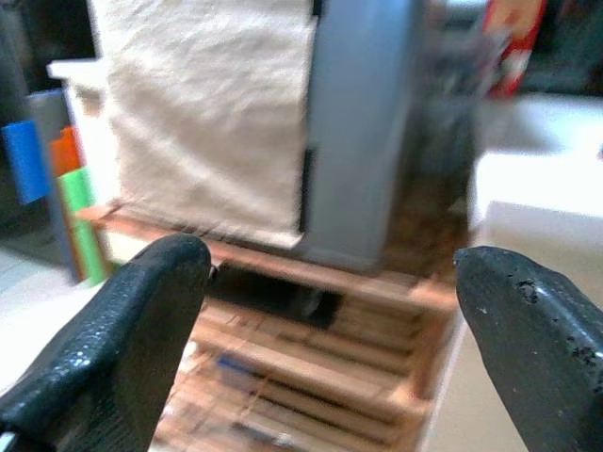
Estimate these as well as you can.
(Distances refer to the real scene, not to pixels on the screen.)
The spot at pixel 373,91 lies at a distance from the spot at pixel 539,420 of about 380 millimetres.
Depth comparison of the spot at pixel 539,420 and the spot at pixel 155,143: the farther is the spot at pixel 155,143.
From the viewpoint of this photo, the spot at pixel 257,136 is 475 millimetres away.
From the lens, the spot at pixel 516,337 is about 75 millimetres away.
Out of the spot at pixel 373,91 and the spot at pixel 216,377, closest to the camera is the spot at pixel 373,91.
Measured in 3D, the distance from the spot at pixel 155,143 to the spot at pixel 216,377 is 537 millimetres.
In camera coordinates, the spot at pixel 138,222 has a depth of 606 millimetres.
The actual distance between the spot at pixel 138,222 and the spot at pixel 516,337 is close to 611 millimetres.
